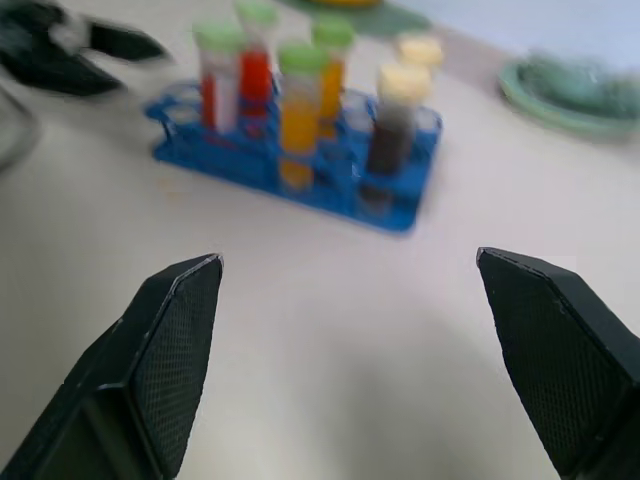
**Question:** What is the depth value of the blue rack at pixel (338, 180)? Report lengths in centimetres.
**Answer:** 29.7 centimetres

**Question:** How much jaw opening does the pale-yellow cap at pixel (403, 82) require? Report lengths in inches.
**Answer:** 0.9 inches

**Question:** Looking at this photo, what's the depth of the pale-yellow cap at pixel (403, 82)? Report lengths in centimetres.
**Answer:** 23.0 centimetres

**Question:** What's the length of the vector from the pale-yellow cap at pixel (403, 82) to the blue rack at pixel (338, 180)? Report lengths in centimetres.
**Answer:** 8.9 centimetres

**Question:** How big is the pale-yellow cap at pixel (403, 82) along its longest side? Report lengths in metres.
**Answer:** 0.031 metres

